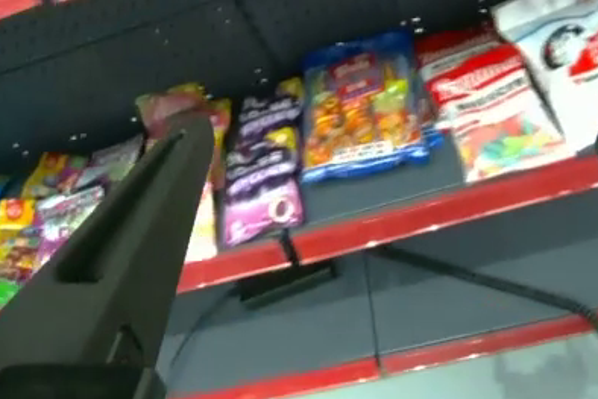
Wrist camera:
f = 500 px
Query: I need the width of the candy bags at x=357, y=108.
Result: About 17.0 centimeters.
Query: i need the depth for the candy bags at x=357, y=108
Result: Roughly 65.4 centimeters from the viewpoint.
